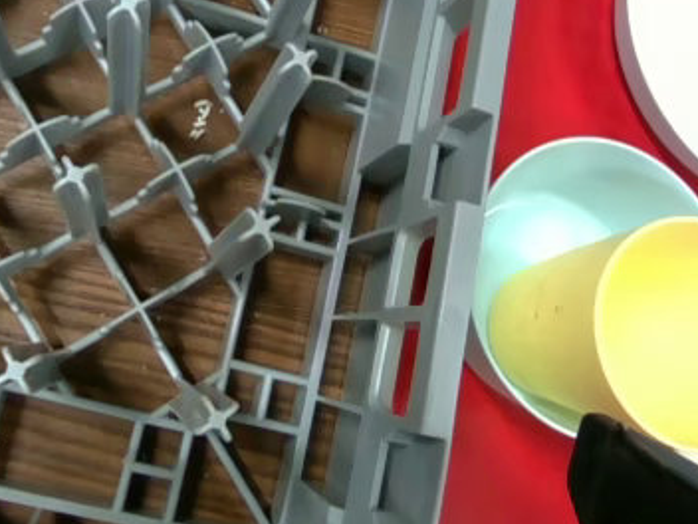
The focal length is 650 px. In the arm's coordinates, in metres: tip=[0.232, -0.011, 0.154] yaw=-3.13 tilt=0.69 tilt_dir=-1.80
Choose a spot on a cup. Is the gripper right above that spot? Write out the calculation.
Cup: pixel (677, 338)
Where the gripper would land: (200, 404)
Error right in the picture ≈ 0.176 m
Error up in the picture ≈ 0.020 m
Picture right, in the arm's axes = (cos(yaw), sin(yaw)) = (cos(-3.13), sin(-3.13)) = (-1.000, -0.012)
Picture up, in the arm's axes = (-sin(yaw), cos(yaw)) = (0.012, -1.000)
Move = error right * picture right + error up * picture up = 0.176 * (-1.000, -0.012) + 0.020 * (0.012, -1.000) = (-0.176, -0.022) m
New position = tip + move = (0.232, -0.011) + (-0.176, -0.022) = (0.056, -0.033) m
Length of the move = sqrt((-0.176)^2 + (-0.022)^2) = 0.177 m
Lined up (within 0.02 m)? 0.177 >= 0.02, so no
